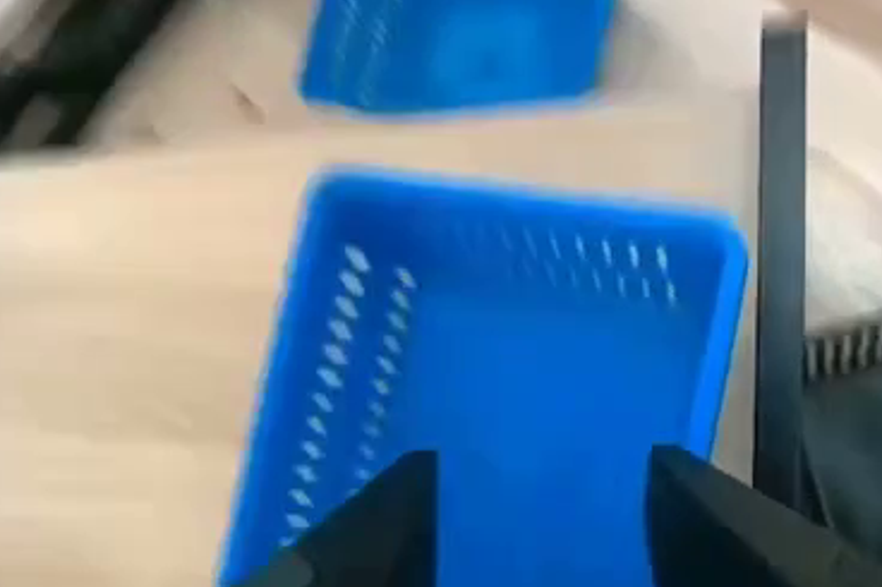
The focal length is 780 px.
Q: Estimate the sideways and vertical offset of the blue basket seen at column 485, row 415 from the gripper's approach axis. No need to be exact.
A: Left by 1 centimeter, down by 5 centimeters
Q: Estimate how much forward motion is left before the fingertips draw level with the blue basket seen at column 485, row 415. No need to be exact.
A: 13 centimeters
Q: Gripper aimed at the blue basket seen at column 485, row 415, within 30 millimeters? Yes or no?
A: No
